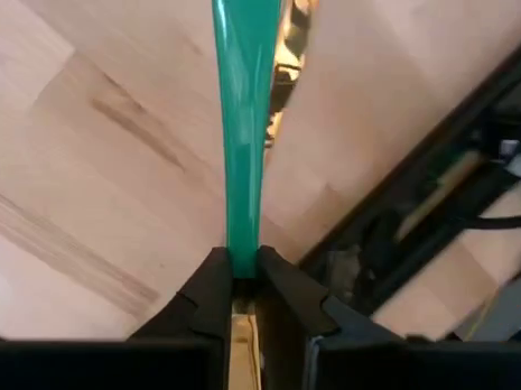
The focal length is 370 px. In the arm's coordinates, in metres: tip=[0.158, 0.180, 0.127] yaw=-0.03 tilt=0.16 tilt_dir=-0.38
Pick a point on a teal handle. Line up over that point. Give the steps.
Teal handle: at (241, 252)
Going straight down, the gripper lands at: (195, 144)
Offset right in the picture: about -0.003 m
Offset up in the picture: about 0.010 m, after correcting for the viewing angle (in raw pixels, the point is below the landing spot)
Picture right, in the arm's axes = (cos(yaw), sin(yaw)) = (cos(-0.03), sin(-0.03)) = (1.000, -0.030)
Picture up, in the arm's axes = (-sin(yaw), cos(yaw)) = (0.030, 1.000)
Move = offset right * picture right + offset up * picture up = -0.003 * (1.000, -0.030) + 0.010 * (0.030, 1.000) = (-0.003, 0.010) m
New position = tip + move = (0.158, 0.180) + (-0.003, 0.010) = (0.155, 0.190) m
Length of the move = sqrt((-0.003)^2 + 0.010^2) = 0.010 m
Already lined up (within 0.02 m)? 0.010 < 0.02, so yes
